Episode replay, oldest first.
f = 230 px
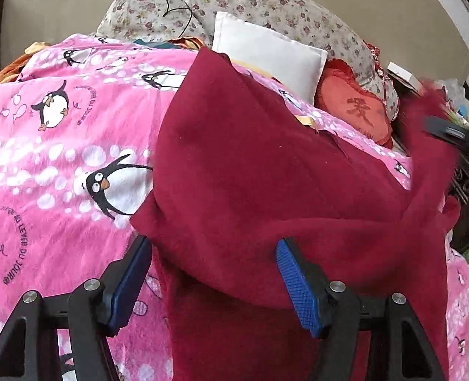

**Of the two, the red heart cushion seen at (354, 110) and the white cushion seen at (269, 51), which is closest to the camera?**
The white cushion.

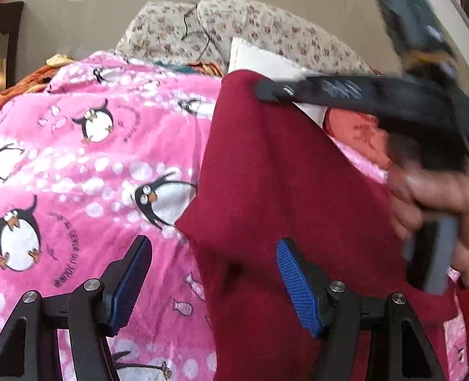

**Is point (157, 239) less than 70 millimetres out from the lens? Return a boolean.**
False

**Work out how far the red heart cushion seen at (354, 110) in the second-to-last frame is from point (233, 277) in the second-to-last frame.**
Approx. 825 millimetres.

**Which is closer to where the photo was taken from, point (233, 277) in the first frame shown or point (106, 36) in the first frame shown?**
Point (233, 277) in the first frame shown.

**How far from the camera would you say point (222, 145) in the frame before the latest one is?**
Approx. 156 millimetres.

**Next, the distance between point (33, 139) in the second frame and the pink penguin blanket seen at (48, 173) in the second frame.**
Approx. 65 millimetres.

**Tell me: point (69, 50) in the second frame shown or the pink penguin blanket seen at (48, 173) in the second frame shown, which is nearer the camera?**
The pink penguin blanket seen at (48, 173) in the second frame shown.

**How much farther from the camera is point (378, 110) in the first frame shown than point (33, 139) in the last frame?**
593 millimetres.

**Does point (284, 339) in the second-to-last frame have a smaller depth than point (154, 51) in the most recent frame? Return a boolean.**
True

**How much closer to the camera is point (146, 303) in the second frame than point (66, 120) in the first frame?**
24 millimetres.

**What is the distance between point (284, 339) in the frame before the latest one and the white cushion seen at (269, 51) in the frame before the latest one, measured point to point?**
Approx. 721 millimetres.

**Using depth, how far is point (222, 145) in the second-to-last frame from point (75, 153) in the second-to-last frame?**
Approx. 112 millimetres.

